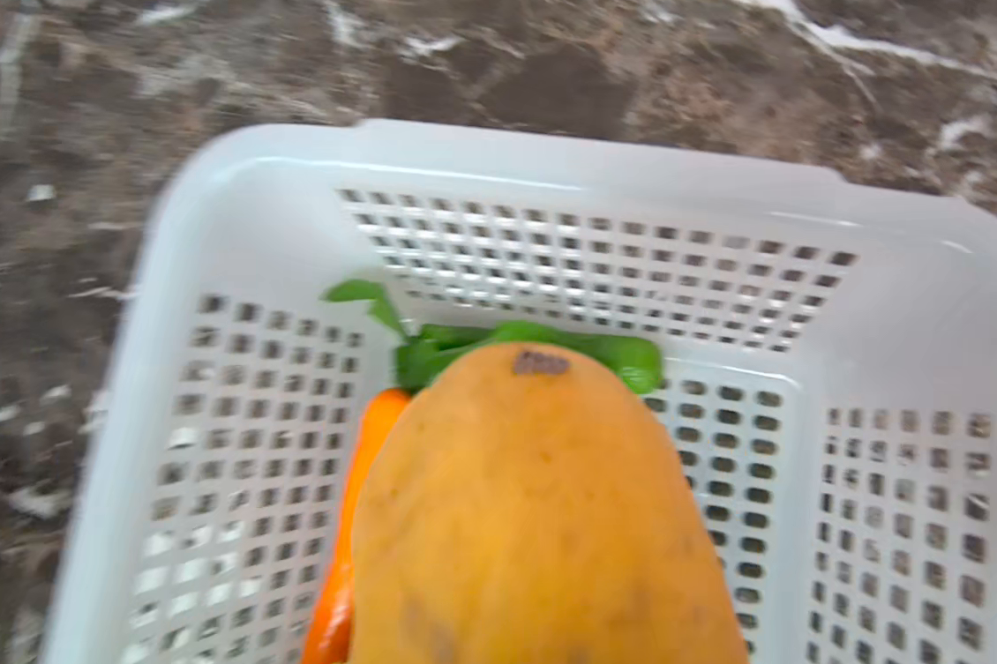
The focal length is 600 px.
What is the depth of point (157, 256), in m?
0.184
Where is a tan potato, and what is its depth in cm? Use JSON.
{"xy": [545, 607], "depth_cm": 5.8}
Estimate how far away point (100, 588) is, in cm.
17.3
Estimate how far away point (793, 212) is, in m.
0.165
